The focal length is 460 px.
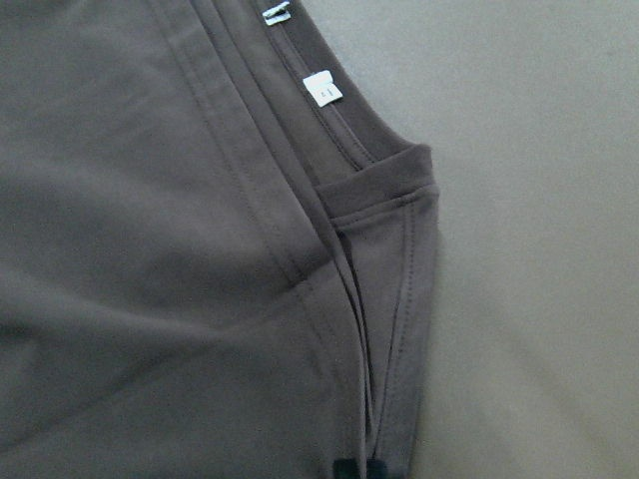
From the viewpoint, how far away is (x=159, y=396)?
18.3cm

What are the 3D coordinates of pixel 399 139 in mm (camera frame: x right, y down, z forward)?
(35, -44, 207)

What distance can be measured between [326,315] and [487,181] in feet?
0.299

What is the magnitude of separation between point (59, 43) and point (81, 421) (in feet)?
0.640

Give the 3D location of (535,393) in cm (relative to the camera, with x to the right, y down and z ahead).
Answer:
(8.0, 5.8, 17.2)

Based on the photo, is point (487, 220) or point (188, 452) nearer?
point (188, 452)

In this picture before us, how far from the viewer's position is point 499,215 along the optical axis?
0.641ft

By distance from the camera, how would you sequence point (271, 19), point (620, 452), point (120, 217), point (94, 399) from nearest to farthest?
point (620, 452) → point (94, 399) → point (120, 217) → point (271, 19)

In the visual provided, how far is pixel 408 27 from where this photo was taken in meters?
0.230

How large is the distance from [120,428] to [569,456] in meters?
0.169

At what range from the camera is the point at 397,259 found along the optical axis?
19.0 cm

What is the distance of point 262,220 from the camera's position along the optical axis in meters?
0.203

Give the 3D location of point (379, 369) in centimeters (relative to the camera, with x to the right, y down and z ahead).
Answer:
(2.3, 5.0, 17.6)

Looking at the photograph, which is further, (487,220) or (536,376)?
(487,220)

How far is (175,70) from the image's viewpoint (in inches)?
9.22

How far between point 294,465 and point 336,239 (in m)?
0.088

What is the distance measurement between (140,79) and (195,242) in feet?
0.315

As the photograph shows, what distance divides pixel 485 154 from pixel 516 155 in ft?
0.043

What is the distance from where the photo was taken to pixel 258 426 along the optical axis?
6.83 inches

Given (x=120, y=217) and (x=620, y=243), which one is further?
(x=120, y=217)

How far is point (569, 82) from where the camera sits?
0.694ft

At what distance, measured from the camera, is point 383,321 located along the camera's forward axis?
0.183 meters

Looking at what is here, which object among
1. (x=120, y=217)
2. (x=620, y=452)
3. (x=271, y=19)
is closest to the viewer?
(x=620, y=452)
